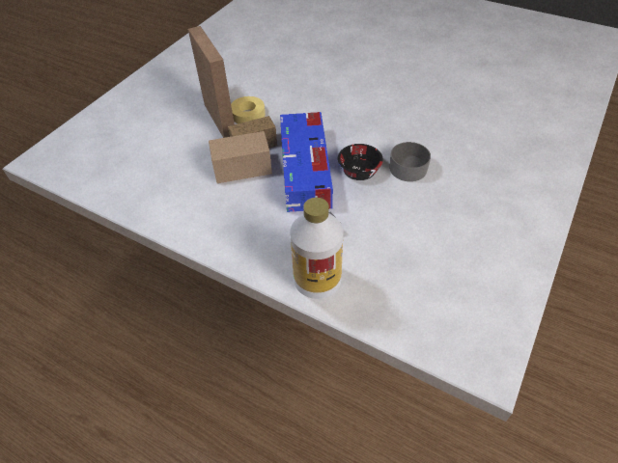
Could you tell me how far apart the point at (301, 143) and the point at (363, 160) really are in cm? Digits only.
11.3
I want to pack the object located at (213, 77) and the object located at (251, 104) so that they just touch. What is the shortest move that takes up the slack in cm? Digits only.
1.1
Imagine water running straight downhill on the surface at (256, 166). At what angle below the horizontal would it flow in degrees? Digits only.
90
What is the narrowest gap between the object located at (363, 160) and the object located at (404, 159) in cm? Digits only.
1.2
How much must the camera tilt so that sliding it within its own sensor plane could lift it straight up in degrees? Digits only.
50
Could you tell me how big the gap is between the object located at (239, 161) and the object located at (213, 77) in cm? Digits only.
5.6
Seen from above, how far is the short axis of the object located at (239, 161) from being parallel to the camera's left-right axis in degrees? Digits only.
78
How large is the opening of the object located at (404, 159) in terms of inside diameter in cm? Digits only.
6.2
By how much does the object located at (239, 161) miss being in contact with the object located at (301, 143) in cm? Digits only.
2.0
